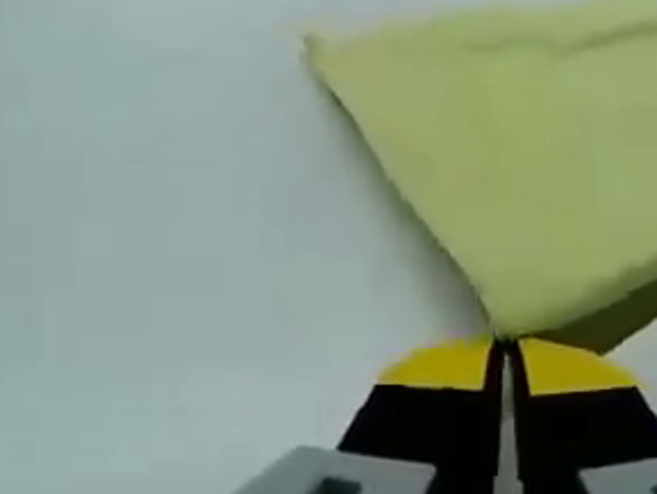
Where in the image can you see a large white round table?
(46,194)

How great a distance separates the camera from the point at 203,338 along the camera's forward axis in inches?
6.16

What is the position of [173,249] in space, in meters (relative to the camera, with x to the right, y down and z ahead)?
(-0.061, 0.003, 0.181)

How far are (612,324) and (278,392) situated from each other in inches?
4.12

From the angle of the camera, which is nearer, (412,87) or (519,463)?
(519,463)

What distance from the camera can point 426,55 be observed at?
0.236 m

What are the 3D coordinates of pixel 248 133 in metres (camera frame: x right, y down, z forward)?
(-0.039, -0.050, 0.219)

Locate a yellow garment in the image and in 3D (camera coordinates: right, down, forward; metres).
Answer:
(603,137), at (0.120, -0.046, 0.181)

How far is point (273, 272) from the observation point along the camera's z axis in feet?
0.555

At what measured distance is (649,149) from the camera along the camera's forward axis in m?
0.173

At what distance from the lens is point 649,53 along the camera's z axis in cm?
22.2

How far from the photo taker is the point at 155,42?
0.963 ft

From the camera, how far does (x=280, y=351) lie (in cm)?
15.0

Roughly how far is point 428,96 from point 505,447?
0.158 meters

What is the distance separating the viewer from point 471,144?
0.612 ft

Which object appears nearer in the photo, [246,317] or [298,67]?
[246,317]

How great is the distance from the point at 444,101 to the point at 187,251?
132 millimetres

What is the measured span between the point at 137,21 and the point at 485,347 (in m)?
0.339

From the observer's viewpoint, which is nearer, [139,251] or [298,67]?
[139,251]
